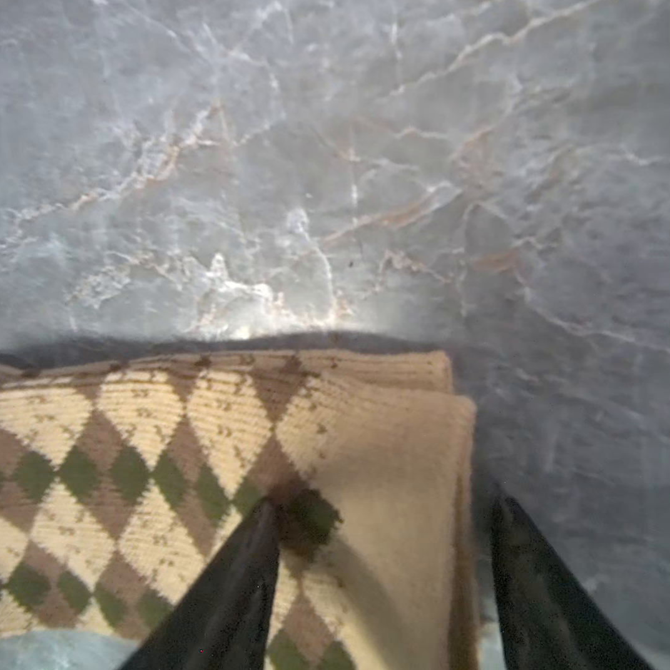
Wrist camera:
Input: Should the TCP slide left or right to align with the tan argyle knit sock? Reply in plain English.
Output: To line up with the tan argyle knit sock, the gripper must shift left.
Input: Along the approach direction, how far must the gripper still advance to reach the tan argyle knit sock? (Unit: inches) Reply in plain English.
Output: The axial distance from the jaws to the tan argyle knit sock is 0.8 inches.
